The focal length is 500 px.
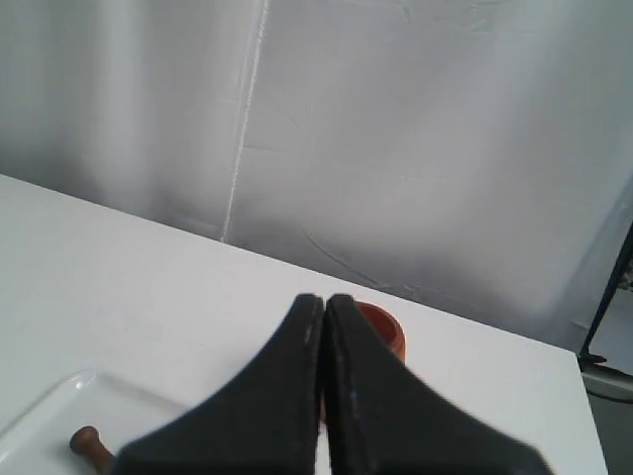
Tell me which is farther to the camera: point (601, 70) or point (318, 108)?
point (318, 108)

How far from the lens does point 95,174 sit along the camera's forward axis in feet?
3.028

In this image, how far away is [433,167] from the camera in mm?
777

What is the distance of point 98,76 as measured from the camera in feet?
2.697

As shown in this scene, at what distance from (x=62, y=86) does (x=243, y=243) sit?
40.9cm

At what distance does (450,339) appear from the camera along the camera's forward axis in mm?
721

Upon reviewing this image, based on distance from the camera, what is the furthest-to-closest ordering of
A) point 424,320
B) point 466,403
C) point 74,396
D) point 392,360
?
1. point 424,320
2. point 466,403
3. point 74,396
4. point 392,360

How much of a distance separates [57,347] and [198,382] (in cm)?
16.2

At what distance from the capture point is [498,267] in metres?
0.825

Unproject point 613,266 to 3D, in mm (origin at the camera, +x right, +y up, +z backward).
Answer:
(459, -44, -779)

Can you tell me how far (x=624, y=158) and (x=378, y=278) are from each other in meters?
0.418

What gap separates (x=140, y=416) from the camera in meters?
0.514

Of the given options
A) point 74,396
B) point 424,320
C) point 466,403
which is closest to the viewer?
point 74,396

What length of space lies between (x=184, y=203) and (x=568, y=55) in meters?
0.659

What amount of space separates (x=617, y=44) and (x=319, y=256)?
54.4 cm

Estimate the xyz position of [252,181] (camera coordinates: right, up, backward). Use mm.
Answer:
(-111, 98, -867)

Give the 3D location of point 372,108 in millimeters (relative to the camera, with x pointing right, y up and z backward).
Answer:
(85, 198, -758)

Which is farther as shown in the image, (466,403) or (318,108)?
(318,108)

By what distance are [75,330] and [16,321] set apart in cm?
6.7

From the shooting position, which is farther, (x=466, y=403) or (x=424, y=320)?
(x=424, y=320)

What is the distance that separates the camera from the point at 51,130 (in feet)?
2.943

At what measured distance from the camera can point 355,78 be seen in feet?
2.431

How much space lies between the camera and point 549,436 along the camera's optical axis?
59.5 cm
